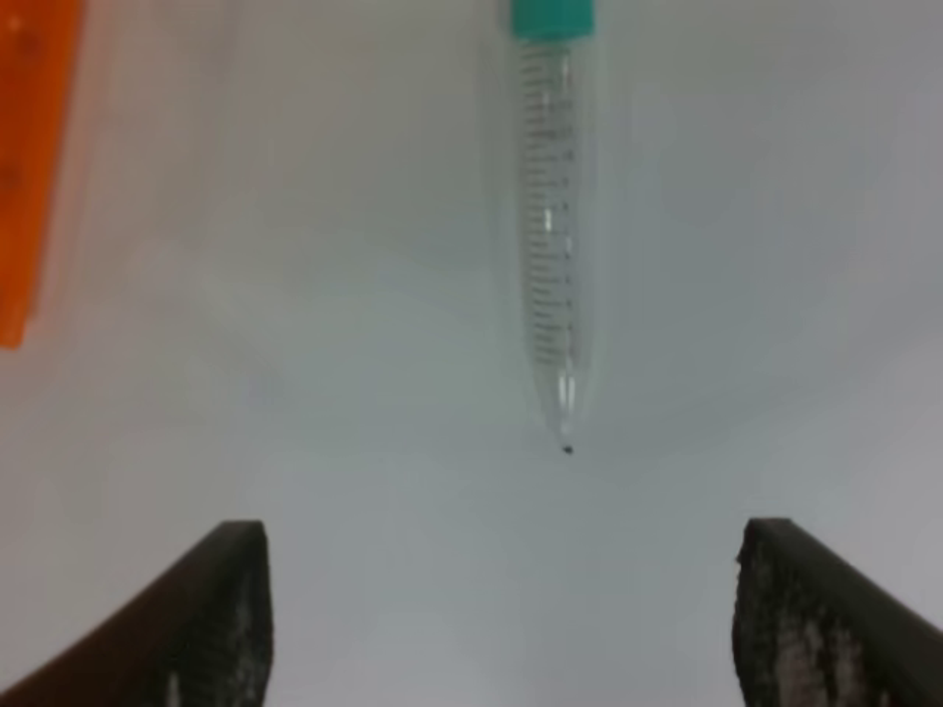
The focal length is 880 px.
### Which way must the orange rack at (37, 28) move to be centred horizontally in the photo, right or left?
right

### The teal cap at (541, 21) doesn't move. Which way, right or left, does the orange rack at (37, 28) need to travel in the image to reach it?
right

### Based on this camera view, which vertical direction (down or up) increases the gripper's clearance from the teal cap at (541, 21)?
down

### Down or up — which way should the gripper shift in the frame to retreat from the orange rack at (37, 28)?
down

